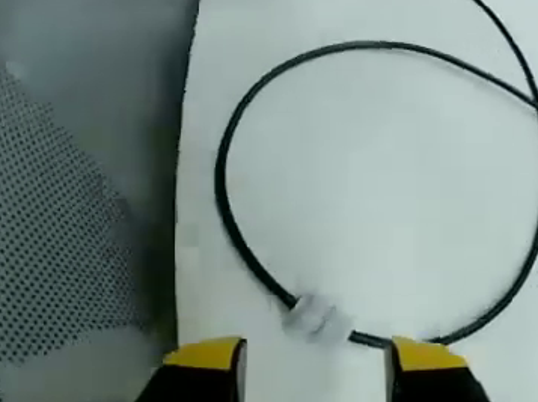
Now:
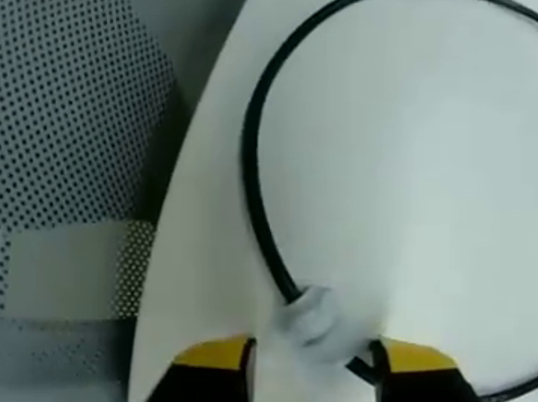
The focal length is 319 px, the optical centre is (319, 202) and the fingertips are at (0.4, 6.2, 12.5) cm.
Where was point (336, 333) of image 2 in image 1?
[326, 318]
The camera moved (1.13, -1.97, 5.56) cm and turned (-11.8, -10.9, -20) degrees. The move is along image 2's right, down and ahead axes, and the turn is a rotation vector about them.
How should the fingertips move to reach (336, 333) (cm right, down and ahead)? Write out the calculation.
Match in image 1: (326, 318)
Lens distortion: small
Without the rotation = (326, 318) rotated by (11.8, 10.9, 20) degrees = (357, 256)
Disparity in y = 256 - 333 = -77 px
Pixels from centre = 256 - 202 = 54 px
Depth = (focal length × move down - pixels from centre × move ahead) / disparity = (319 × (-1.97) - 54 × 5.56) / (-77) = (-628.43 - 300.24) / (-77) = -928.67 / (-77) = 12.1 cm
Right of the camera ≈ 0.7 cm
Down from the camera ≈ 5.3 cm
From the fingertips = (right, down, depth) - fingertips = (0.7, 5.3, 12.1) - (0.4, 6.2, 12.5) = (0.3, -0.9, -0.4) cm
Is that point where the fingertips would close? yes
